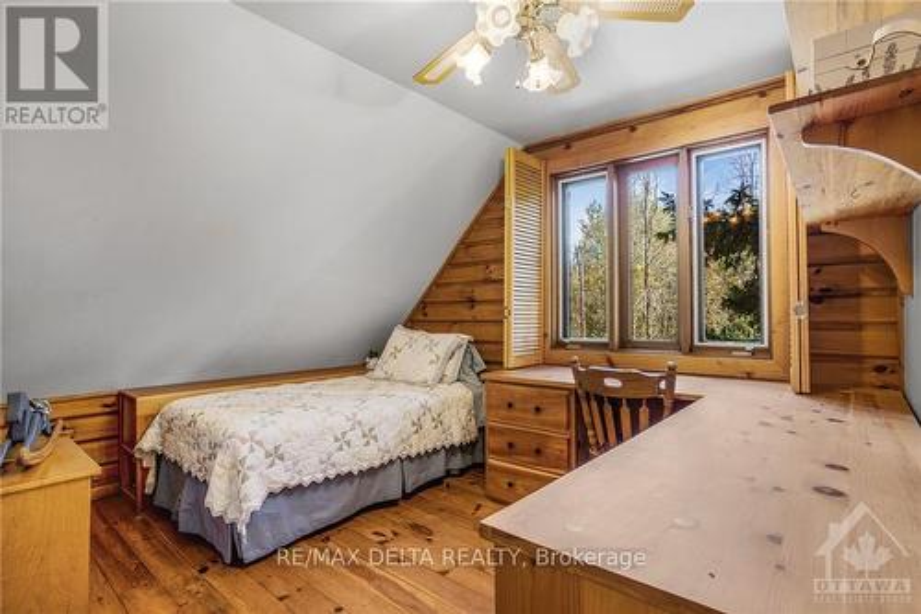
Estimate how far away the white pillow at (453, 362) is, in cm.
327.7
